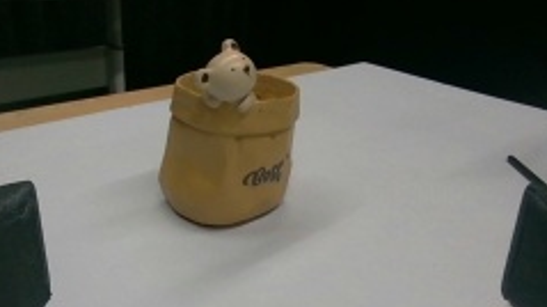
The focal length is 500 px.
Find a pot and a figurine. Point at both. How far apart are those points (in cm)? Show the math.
Pot: pixel (227, 154), depth ~ 27.9 cm
Figurine: pixel (227, 72), depth ~ 25.1 cm
Difference in the image plane ~ 3.8 cm
Depth difference = 27.9 - 25.1 = 2.8 cm
Straight-line distance = sqrt(difference in the image plane**2 + depth difference**2) = sqrt(3.8**2 + 2.8**2) = 4.7 cm
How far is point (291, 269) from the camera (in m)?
0.275
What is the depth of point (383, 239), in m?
0.309
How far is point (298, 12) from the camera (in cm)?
142.6
